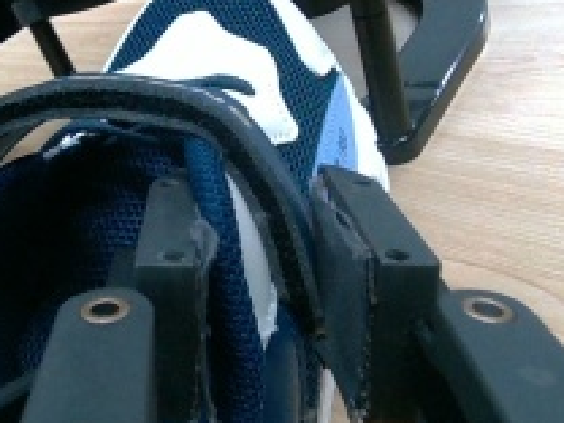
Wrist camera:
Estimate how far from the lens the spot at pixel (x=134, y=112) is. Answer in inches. 3.7 in.
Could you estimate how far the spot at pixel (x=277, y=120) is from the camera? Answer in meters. 0.138 m.
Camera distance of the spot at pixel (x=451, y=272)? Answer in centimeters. 23.9 cm.
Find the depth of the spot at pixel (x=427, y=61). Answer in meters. 0.334 m.
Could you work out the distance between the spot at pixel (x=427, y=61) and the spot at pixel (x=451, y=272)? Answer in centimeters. 14.4 cm.
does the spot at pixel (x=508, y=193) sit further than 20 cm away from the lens Yes.
